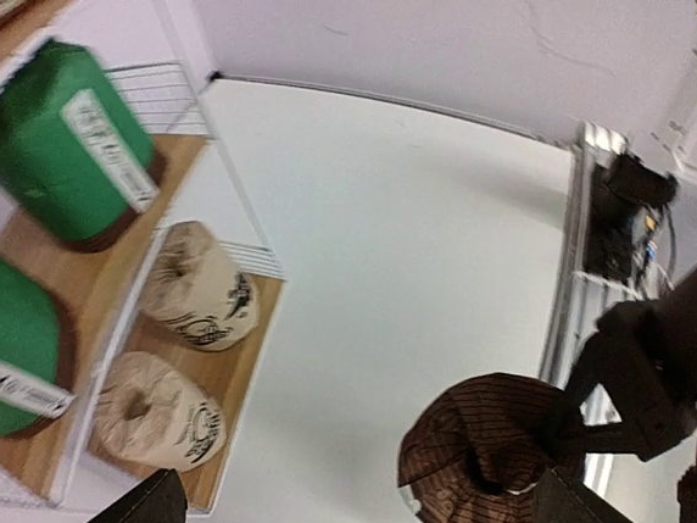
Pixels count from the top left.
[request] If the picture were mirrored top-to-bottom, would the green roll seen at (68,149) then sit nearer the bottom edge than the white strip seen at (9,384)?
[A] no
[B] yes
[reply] [B]
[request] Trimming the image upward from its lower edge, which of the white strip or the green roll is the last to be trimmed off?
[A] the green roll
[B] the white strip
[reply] [A]
